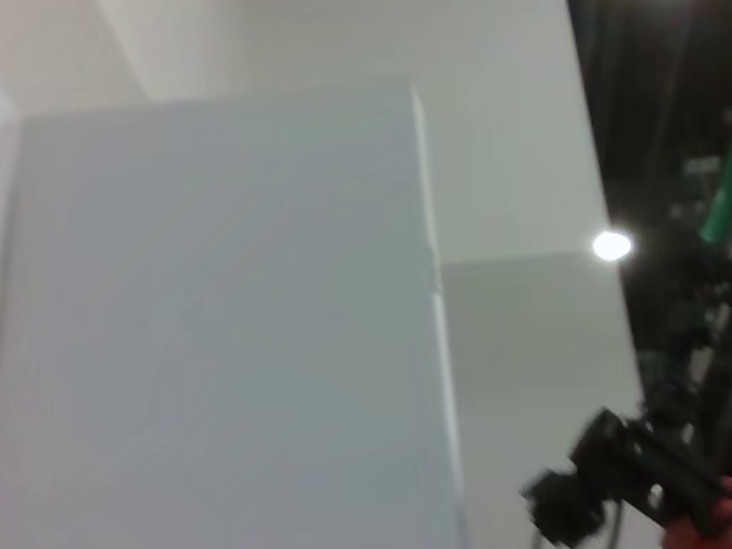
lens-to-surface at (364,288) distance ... 95cm
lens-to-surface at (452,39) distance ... 260cm
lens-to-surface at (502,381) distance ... 213cm
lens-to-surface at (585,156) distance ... 238cm
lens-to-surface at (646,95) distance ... 560cm
